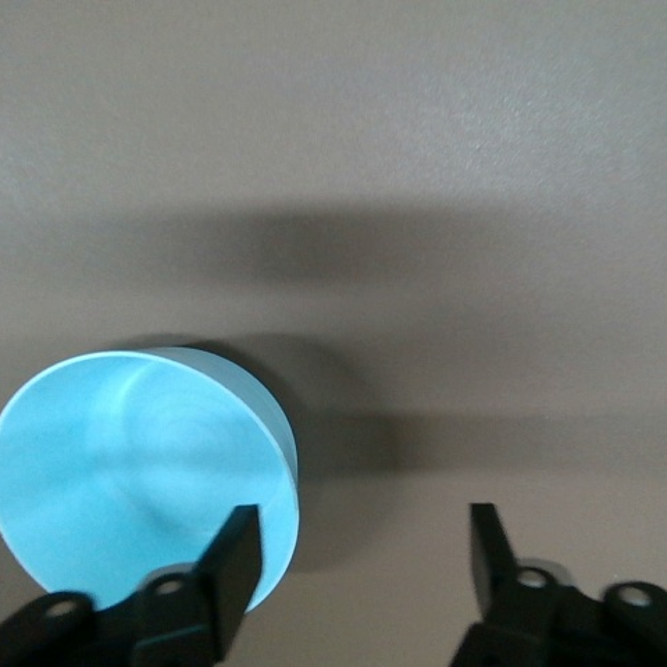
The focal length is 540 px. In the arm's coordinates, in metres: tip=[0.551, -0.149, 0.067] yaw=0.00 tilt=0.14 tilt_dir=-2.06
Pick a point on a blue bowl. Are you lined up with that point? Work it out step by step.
Blue bowl: pixel (124, 457)
Spot straight below the gripper: (386, 428)
Offset right in the picture ≈ -0.121 m
Offset up in the picture ≈ -0.015 m
Picture right, in the arm's axes = (cos(yaw), sin(yaw)) = (cos(0.00), sin(0.00)) = (1.000, 0.000)
Picture up, in the arm's axes = (-sin(yaw), cos(yaw)) = (0.000, 1.000)
Move = offset right × picture right + offset up × picture up = -0.121 × (1.000, 0.000) + (-0.015) × (0.000, 1.000) = (-0.121, -0.015) m
New position = tip + move = (0.551, -0.149) + (-0.121, -0.015) = (0.430, -0.164) m
Length of the move = √((-0.121)² + (-0.015)²) = 0.122 m
Lined up (within 0.02 m)? 0.122 ≥ 0.02, so no
